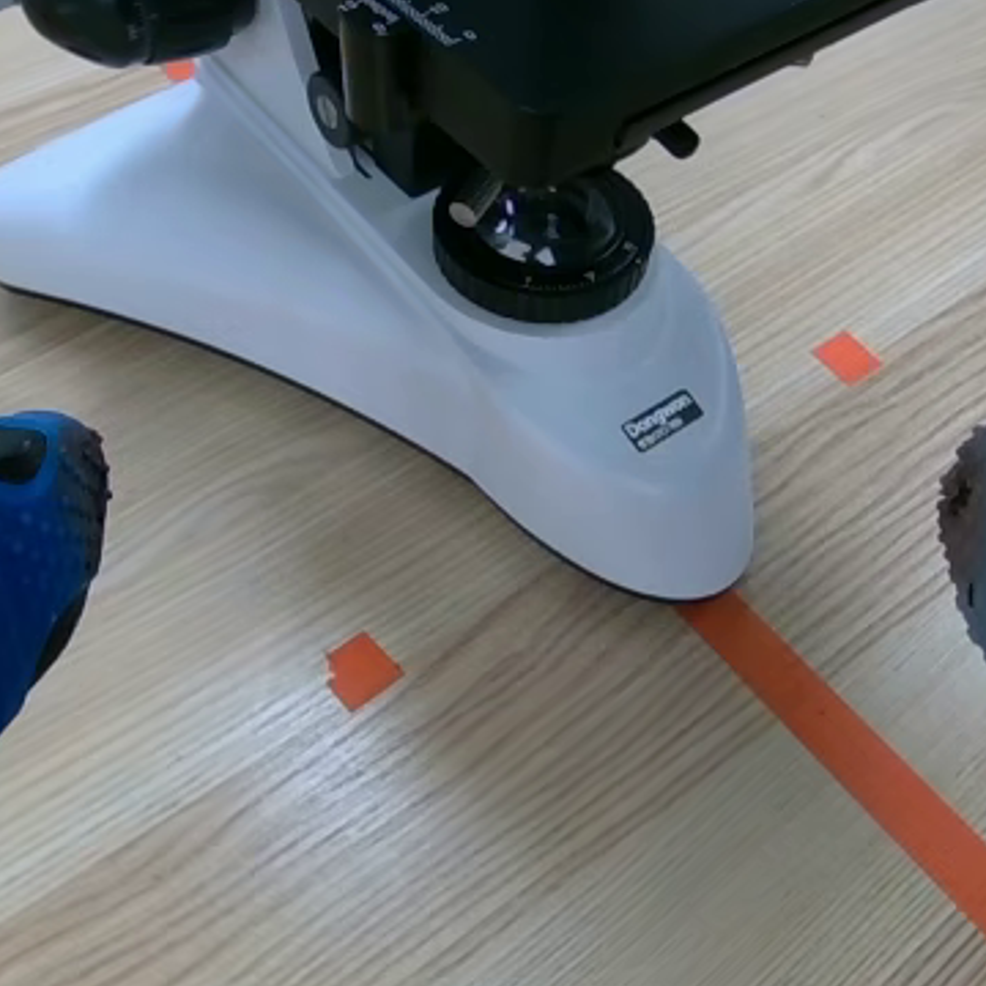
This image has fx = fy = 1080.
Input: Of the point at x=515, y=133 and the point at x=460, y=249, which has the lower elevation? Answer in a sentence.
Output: The point at x=460, y=249 is lower.
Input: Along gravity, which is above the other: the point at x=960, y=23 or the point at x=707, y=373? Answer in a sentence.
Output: It's the point at x=707, y=373.
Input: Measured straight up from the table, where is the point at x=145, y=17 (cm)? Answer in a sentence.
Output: Its height is 13.1 centimeters.
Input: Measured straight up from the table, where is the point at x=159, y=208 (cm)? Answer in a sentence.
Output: Its height is 5.4 centimeters.
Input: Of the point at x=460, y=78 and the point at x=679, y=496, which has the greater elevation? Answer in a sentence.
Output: The point at x=460, y=78 is higher.
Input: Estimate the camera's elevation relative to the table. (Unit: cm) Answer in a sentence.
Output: It's 29.4 centimeters up.
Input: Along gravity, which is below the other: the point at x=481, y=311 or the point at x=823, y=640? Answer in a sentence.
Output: It's the point at x=823, y=640.
